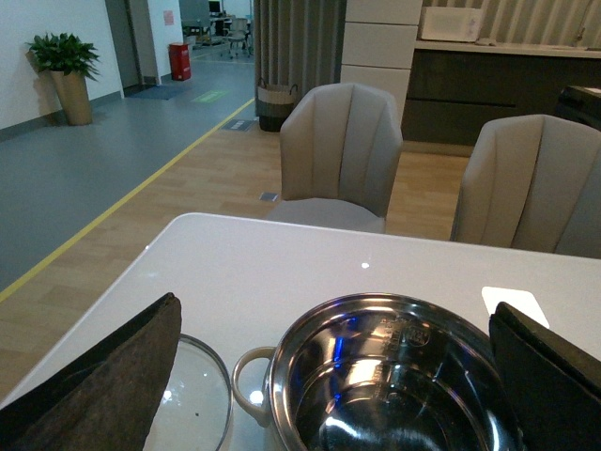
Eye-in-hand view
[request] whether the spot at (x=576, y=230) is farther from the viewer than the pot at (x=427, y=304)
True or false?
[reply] true
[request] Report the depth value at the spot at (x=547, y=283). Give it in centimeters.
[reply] 69.8 cm
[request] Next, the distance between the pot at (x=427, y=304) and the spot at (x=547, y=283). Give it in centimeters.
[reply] 44.0 cm
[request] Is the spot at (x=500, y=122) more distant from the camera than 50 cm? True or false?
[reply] true
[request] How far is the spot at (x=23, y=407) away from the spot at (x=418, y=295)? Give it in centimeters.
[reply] 65.5 cm
